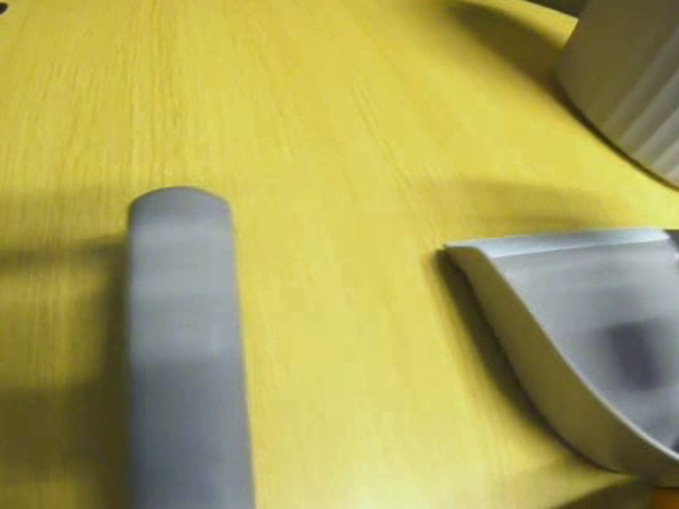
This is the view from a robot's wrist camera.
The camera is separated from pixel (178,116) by 26 centimeters.
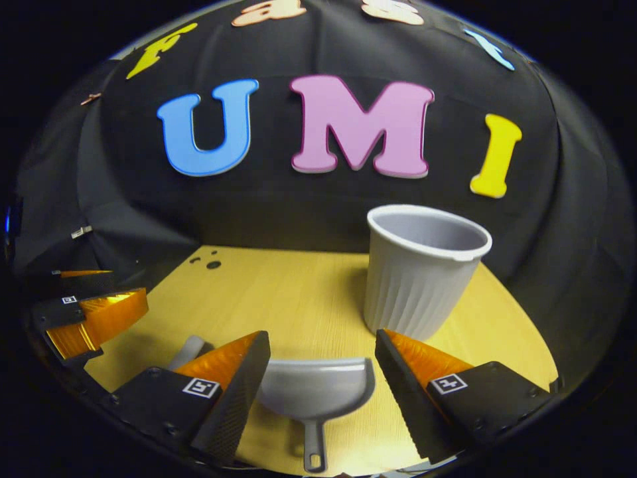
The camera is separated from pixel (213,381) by 7 centimeters.
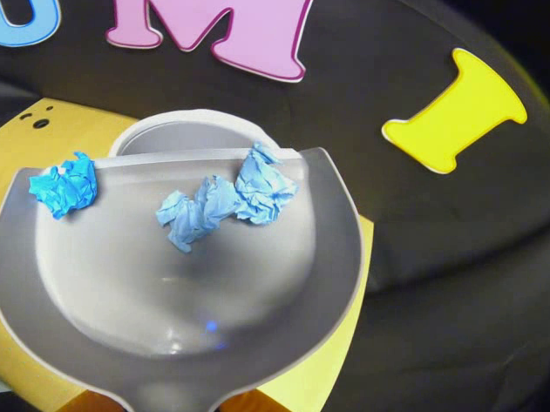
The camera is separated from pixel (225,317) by 14 centimeters.
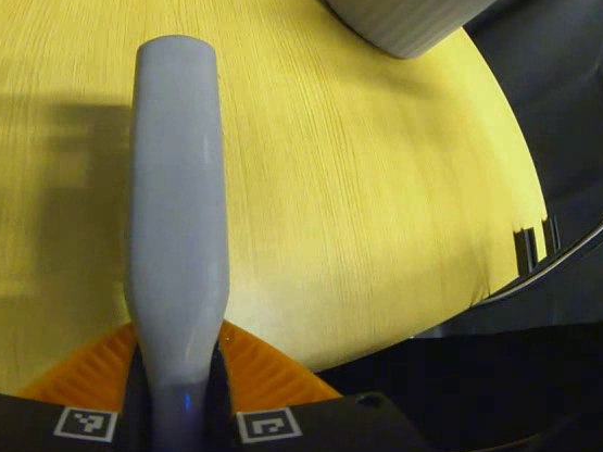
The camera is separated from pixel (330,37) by 33 centimeters.
